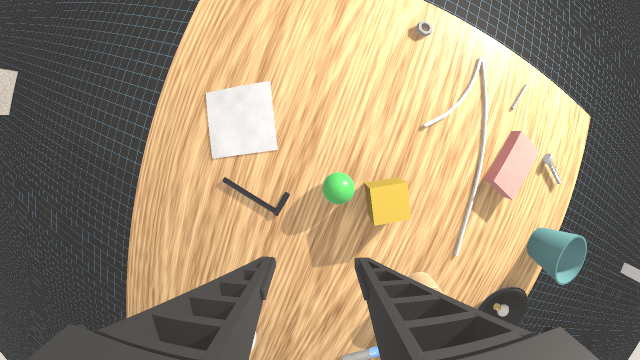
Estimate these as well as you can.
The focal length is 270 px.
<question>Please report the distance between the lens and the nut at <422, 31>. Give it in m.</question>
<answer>0.313m.</answer>
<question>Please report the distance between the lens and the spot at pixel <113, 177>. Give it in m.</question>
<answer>0.983m.</answer>
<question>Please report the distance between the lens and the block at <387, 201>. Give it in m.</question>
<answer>0.310m.</answer>
